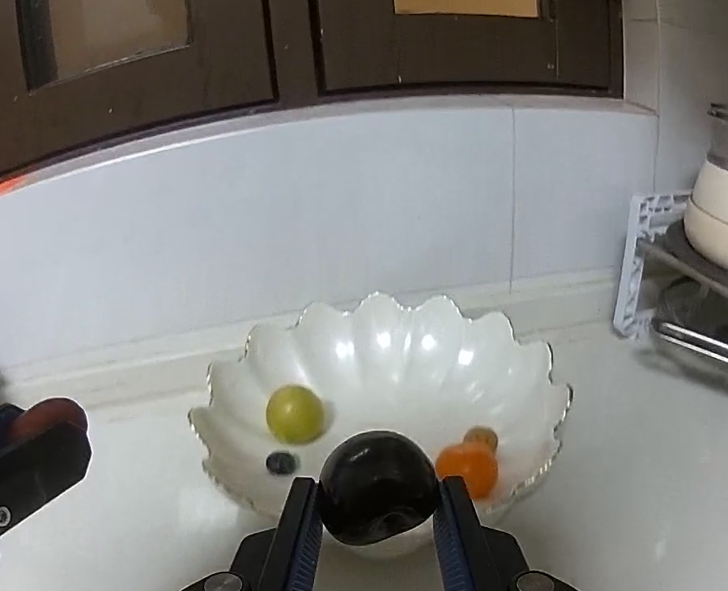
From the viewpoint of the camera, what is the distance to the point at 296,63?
0.458m

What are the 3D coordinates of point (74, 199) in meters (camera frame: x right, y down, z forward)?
(-0.271, -0.097, 0.409)

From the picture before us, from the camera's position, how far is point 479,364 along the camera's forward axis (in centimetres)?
43.2

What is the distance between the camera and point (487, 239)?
0.502m

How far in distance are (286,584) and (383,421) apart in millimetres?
349

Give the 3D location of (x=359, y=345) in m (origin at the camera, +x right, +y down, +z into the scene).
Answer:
(-0.005, 0.048, 0.478)

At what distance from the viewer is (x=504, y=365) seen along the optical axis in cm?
41.3

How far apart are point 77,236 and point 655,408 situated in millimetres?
574

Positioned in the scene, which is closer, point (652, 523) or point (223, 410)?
point (652, 523)

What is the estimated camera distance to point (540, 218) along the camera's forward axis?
501mm

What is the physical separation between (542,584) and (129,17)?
1.832ft

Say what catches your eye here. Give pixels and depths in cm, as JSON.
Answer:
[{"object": "small brownish fruit", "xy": [482, 436], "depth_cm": 35.9}, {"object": "green grape", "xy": [295, 414], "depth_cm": 38.6}, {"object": "blueberry", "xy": [279, 462], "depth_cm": 36.2}, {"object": "dark round plum", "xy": [379, 486], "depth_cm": 10.5}, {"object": "bowl", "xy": [411, 343], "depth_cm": 47.3}]

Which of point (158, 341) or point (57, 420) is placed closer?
point (57, 420)

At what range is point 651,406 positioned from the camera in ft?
1.334

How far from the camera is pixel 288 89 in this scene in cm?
46.8

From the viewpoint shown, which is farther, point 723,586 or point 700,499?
point 700,499

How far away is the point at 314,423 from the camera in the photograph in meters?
0.391

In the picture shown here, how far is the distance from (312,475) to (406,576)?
0.114 meters
